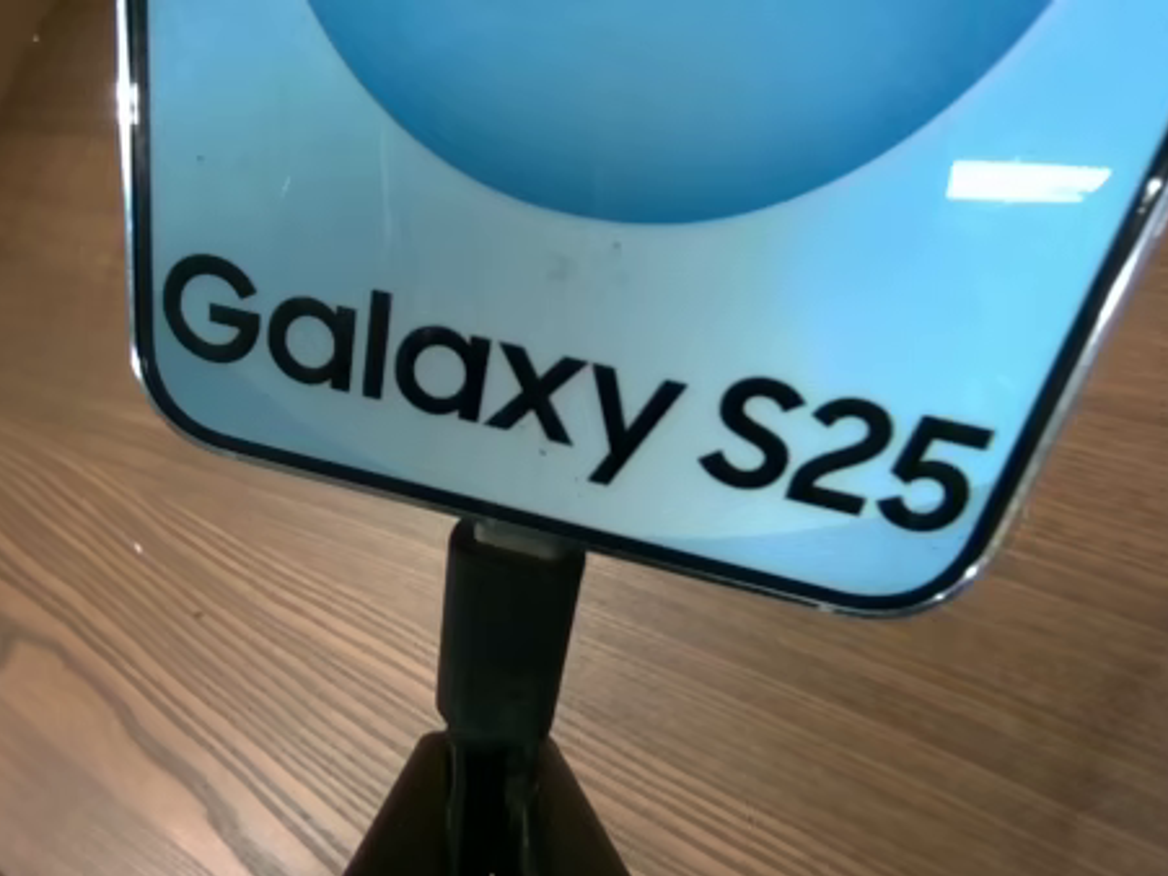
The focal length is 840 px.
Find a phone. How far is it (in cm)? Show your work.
Position in the image: (643, 276)
Opposite edges: (133, 307), (1117, 307)
Size in the image = 1117 - 133 = 984 px
Physical size ≈ 7.0 cm
Depth = focal length × physical size / size in the image = 840 × 7.0 / 984 = 6.0 cm
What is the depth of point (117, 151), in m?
0.637
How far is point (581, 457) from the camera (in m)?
0.064
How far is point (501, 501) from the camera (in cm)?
6.6
